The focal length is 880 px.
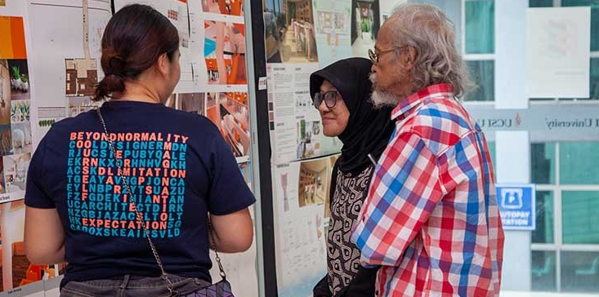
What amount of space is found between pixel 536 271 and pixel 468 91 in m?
3.93

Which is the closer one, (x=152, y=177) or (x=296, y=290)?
(x=152, y=177)

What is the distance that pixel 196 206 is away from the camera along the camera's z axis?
204 centimetres

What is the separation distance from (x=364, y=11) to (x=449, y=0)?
5.00 feet

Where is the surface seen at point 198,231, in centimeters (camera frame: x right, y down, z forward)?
(-24, 20, 208)

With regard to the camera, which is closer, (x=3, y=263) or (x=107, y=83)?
(x=107, y=83)

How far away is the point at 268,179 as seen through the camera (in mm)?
3837

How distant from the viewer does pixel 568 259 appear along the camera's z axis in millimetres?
5988

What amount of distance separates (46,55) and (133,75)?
70 cm

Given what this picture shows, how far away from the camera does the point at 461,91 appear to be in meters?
2.37

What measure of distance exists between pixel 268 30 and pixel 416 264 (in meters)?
1.83

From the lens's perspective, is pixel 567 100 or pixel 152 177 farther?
pixel 567 100

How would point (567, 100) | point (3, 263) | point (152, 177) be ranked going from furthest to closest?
point (567, 100)
point (3, 263)
point (152, 177)

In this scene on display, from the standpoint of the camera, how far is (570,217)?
5.96m

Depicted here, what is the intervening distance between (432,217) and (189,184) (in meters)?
0.62

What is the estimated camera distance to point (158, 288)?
203 cm

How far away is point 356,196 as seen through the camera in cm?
275

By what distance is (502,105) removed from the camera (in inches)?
234

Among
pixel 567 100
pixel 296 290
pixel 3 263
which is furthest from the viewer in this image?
pixel 567 100

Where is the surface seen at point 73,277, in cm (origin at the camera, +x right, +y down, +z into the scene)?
(-53, 30, 207)

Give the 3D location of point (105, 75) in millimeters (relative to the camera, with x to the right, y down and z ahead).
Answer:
(-456, -172, 2078)

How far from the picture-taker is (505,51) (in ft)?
19.5

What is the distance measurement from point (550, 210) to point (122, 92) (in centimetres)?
451
